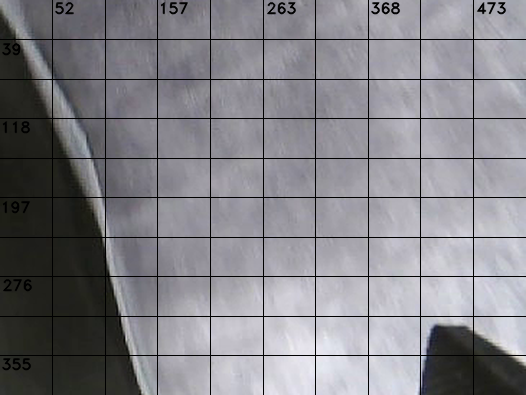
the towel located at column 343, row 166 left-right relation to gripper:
Right.
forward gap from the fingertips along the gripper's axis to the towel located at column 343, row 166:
12.6 centimeters.
